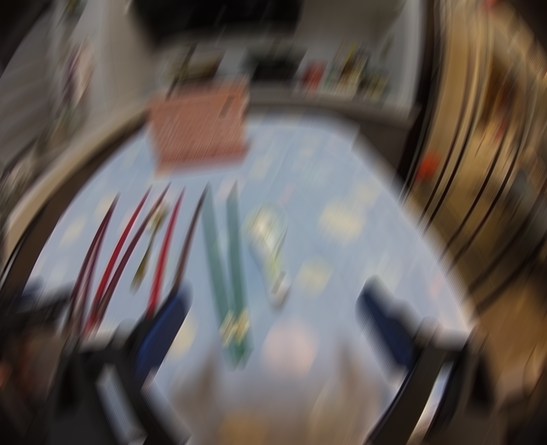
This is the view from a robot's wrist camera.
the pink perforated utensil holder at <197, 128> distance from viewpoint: 13.0 inches
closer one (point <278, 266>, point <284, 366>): Point <284, 366>
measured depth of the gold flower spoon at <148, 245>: 9.4 inches
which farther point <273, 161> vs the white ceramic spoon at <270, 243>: Point <273, 161>
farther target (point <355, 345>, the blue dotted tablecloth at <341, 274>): The blue dotted tablecloth at <341, 274>
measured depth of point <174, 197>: 12.1 inches
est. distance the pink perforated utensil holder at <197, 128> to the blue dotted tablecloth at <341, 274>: 13.1 inches
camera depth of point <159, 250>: 9.2 inches
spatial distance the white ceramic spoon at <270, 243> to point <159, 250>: 5.5 inches
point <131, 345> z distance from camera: 2.4 inches
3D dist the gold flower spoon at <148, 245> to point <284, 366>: 8.5 inches
